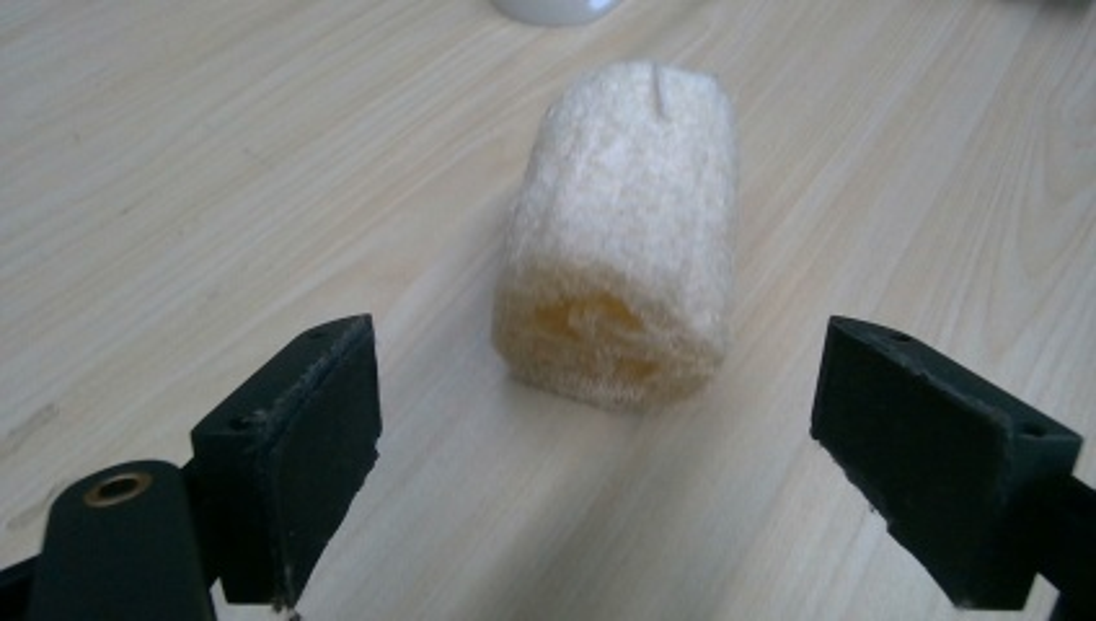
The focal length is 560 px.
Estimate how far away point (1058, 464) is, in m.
0.062
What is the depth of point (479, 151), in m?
0.227
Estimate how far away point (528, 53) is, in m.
0.261
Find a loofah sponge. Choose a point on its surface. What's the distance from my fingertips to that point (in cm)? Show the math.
Where the fingertips would meet: pixel (596, 348), depth ≈ 11.4 cm
Loofah sponge: pixel (613, 280), depth ≈ 12.3 cm
Forward = object depth - fingertip depth = 12.3 - 11.4 = 0.9 cm
Right of the fingertips ≈ 0.5 cm
Down from the fingertips ≈ -1.4 cm
Total distance = sqrt(forward^2 + right^2 + down^2) = sqrt(0.9^2 + 0.5^2 + (-1.4)^2) = 1.7 cm
